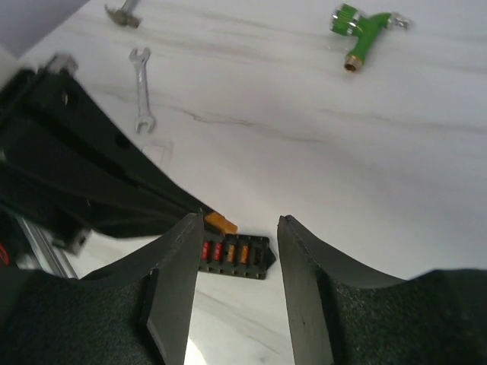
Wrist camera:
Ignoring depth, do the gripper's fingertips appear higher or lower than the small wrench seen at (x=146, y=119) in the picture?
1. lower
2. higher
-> 1
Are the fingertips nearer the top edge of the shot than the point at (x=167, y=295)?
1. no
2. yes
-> 2
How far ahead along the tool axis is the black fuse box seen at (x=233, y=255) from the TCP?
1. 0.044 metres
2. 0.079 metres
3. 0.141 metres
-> 2
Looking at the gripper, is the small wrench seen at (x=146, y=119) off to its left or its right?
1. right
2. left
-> 2
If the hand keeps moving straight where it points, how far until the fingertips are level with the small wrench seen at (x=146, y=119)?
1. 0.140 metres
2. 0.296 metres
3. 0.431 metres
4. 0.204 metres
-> 2
